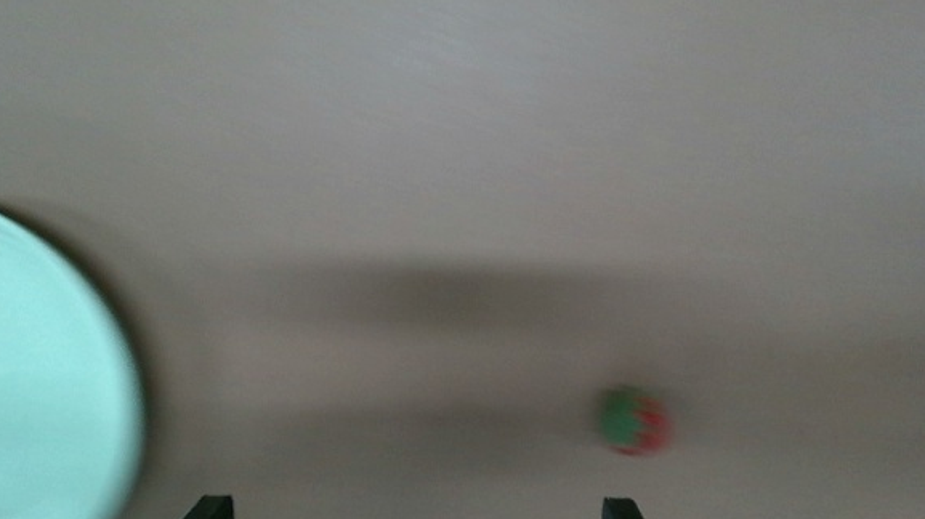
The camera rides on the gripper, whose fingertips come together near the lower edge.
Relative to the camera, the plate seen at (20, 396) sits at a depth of 0.302m.
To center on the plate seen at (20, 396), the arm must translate left.
